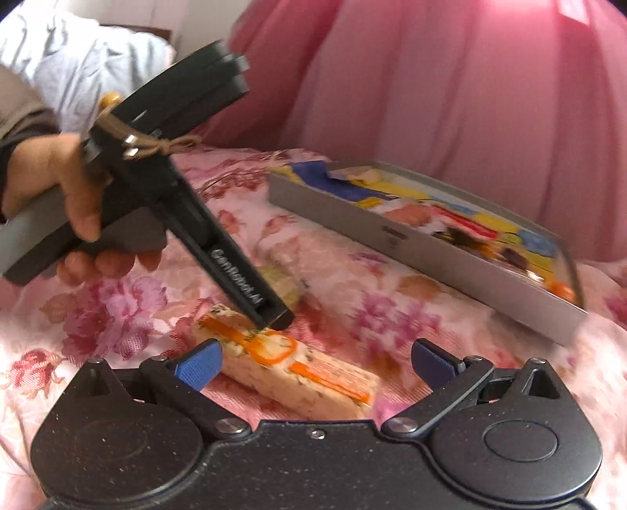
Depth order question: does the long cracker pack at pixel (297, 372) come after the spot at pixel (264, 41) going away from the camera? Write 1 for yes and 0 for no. 0
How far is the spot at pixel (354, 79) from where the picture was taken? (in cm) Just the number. 51.7
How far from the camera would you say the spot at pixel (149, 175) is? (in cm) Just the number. 11.0
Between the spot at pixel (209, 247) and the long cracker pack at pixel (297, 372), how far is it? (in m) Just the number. 0.089
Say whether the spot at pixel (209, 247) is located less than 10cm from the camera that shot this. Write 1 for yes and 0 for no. 0
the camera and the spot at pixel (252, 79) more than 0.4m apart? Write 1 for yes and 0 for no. 1
